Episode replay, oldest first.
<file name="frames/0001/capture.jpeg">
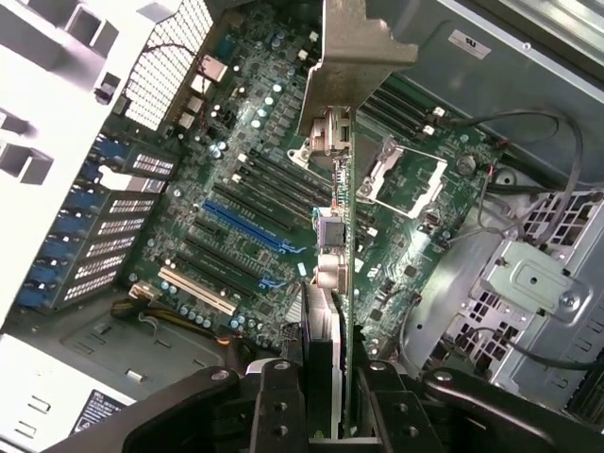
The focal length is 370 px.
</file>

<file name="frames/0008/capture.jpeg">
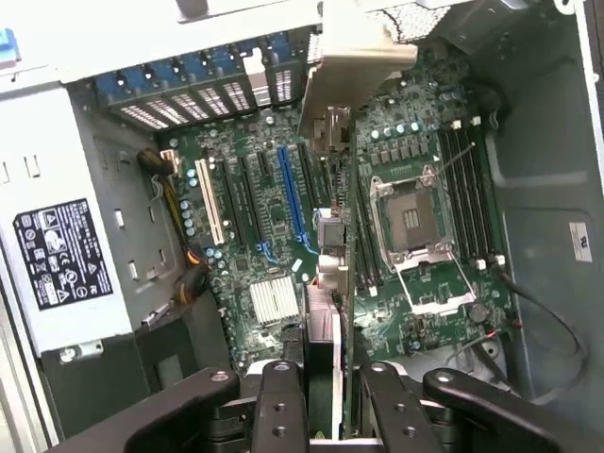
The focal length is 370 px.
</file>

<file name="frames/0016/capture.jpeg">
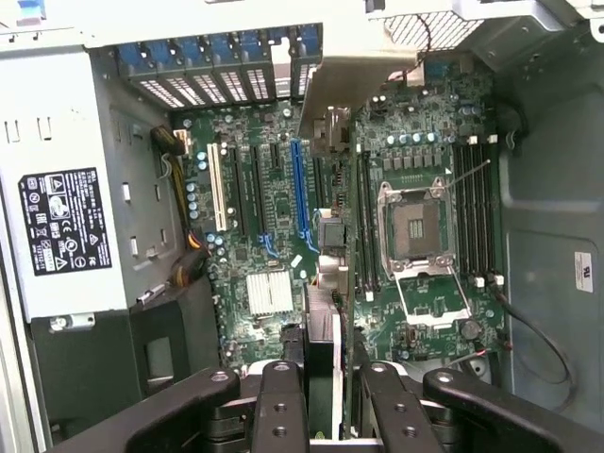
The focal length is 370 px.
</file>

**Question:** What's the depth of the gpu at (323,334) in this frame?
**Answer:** ~12.4 cm

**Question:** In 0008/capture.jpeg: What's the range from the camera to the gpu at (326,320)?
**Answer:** ~13.0 cm

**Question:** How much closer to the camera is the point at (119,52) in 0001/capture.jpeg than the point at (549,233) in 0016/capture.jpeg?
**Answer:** 9.2 cm

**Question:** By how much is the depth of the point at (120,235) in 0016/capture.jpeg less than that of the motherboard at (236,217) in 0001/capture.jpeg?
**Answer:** 13.7 cm

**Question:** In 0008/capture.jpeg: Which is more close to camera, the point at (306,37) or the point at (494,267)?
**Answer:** the point at (306,37)

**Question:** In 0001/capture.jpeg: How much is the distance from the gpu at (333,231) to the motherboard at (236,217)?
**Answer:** ~25.4 cm

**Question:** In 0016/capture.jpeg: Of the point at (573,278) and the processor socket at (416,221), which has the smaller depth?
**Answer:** the point at (573,278)

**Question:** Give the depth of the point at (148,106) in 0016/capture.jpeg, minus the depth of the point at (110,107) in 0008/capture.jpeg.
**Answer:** 4.3 cm

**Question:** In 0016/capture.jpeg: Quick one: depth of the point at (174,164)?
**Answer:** ~35.0 cm

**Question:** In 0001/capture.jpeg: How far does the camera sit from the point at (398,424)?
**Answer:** ~7.8 cm

